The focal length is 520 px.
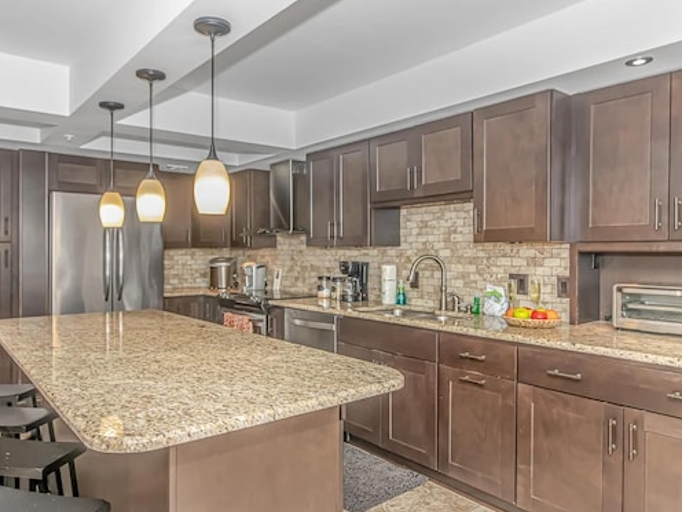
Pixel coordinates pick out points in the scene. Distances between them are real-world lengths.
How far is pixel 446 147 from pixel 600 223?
1.05 metres

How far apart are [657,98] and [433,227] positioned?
1679mm

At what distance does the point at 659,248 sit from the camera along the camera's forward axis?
2.52m

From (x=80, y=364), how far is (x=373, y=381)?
1.09 metres

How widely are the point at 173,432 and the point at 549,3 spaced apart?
8.31 ft

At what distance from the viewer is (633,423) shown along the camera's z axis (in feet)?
7.25

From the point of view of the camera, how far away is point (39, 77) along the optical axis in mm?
3227

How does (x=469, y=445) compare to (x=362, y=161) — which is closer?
(x=469, y=445)

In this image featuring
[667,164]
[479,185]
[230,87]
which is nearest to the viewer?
[667,164]

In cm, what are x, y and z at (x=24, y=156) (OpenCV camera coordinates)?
(-265, -83, 427)

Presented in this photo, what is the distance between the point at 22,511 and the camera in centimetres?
133

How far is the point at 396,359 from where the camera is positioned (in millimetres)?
3256

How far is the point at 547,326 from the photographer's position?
2818 mm

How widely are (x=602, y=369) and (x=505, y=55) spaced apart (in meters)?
1.71

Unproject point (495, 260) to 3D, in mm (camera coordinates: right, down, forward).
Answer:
(1023, 33, 3500)

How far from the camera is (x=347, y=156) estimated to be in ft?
13.5

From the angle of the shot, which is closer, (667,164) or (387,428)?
(667,164)

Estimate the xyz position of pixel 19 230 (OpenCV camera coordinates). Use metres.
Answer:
(-2.69, -0.21, 4.26)

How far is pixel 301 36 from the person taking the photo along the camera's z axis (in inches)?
114

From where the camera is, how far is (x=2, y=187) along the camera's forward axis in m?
4.22

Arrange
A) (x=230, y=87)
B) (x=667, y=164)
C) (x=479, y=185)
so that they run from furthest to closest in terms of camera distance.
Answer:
(x=230, y=87) > (x=479, y=185) > (x=667, y=164)

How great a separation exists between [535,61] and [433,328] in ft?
5.00

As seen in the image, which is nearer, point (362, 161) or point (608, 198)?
point (608, 198)
